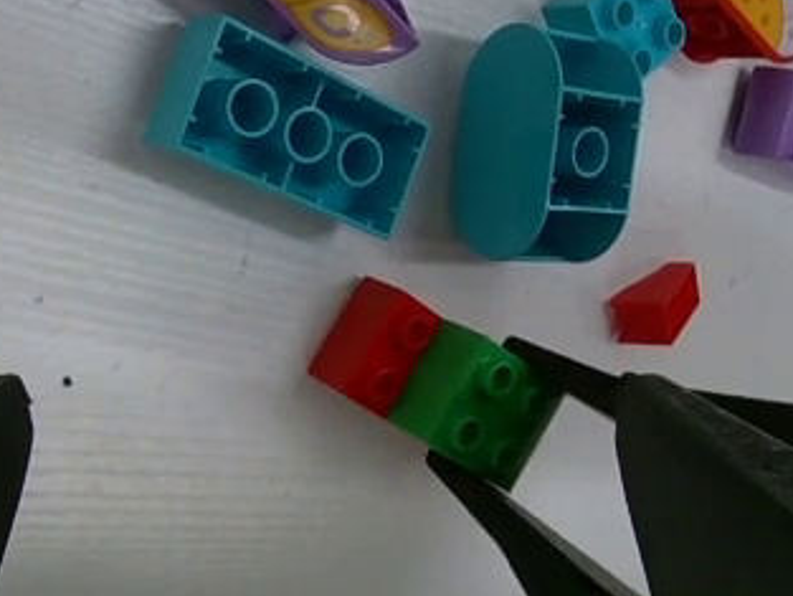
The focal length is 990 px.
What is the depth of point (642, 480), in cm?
13.9
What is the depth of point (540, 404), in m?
0.265
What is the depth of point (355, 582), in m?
0.295
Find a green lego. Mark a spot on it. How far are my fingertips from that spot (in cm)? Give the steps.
Where the fingertips would meet: pixel (315, 396), depth ≈ 14.9 cm
Green lego: pixel (480, 407), depth ≈ 25.6 cm
Forward = object depth − fingertip depth = 25.6 − 14.9 = 10.7 cm
Right of the fingertips ≈ 3.8 cm
Down from the fingertips ≈ 1.4 cm
Total distance = √(forward² + right² + down²) = √(10.7² + 3.8² + 1.4²) = 11.4 cm
